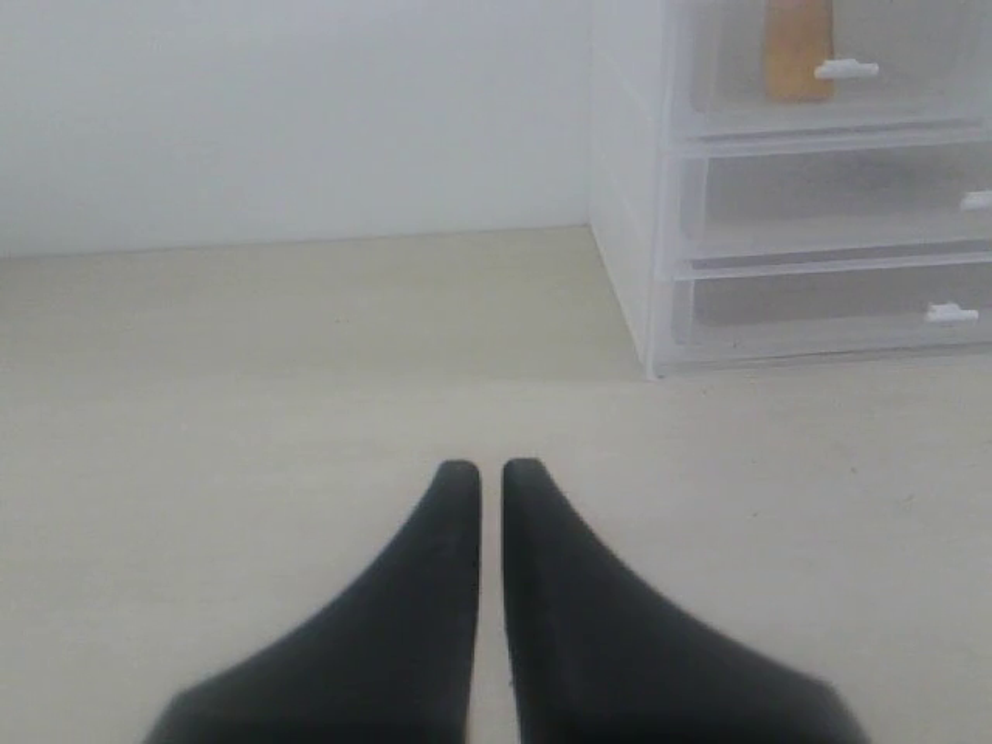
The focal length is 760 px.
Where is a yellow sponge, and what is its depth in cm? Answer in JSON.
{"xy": [799, 47], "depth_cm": 38.7}
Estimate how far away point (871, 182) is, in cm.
42.4
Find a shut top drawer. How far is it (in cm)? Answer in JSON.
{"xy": [918, 64], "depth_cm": 39.1}
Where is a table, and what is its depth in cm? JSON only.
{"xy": [234, 389], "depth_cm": 48.9}
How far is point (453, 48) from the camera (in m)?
0.602
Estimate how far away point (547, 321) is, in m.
0.544
